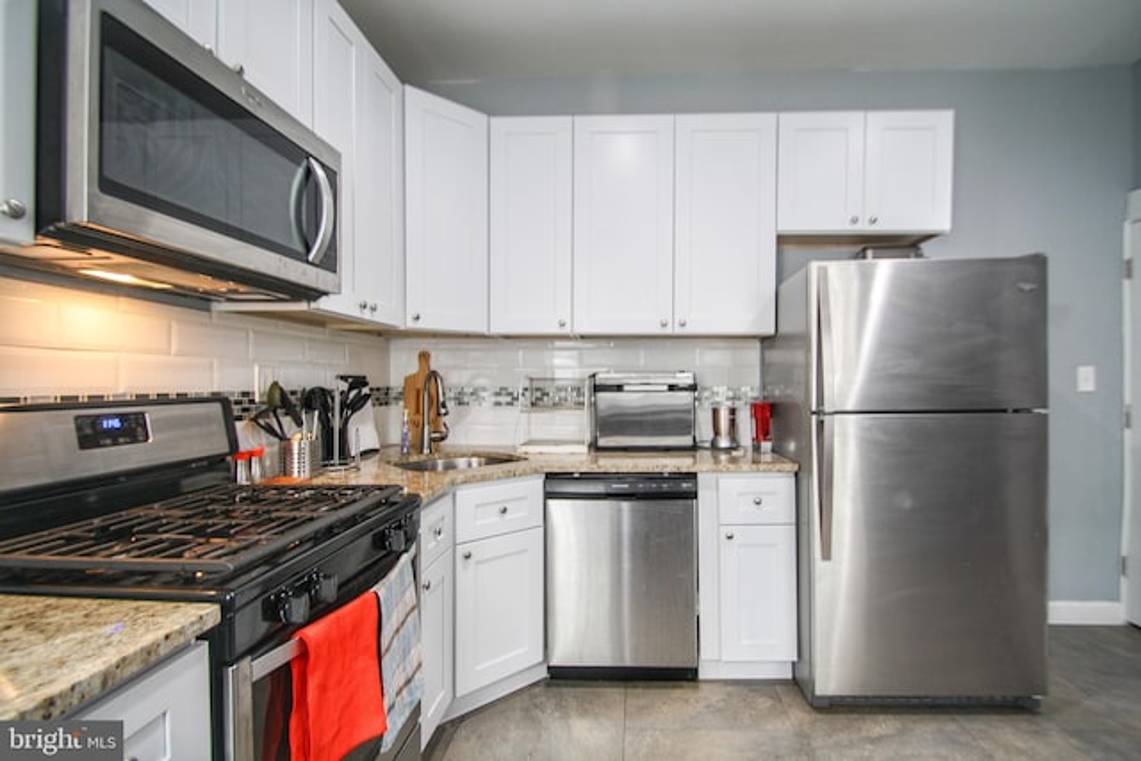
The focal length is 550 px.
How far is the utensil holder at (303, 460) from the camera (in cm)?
175.7
